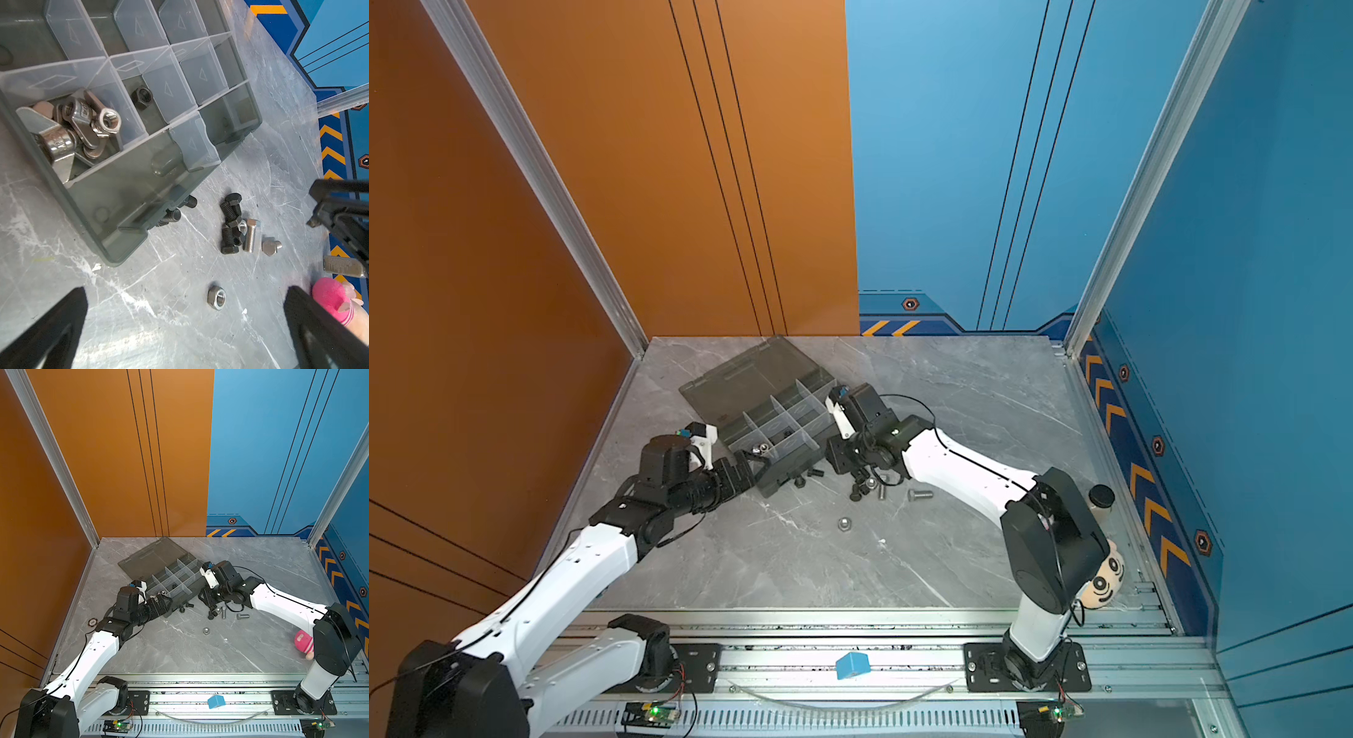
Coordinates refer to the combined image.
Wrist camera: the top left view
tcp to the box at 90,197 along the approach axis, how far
4.1 inches
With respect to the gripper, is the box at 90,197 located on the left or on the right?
left
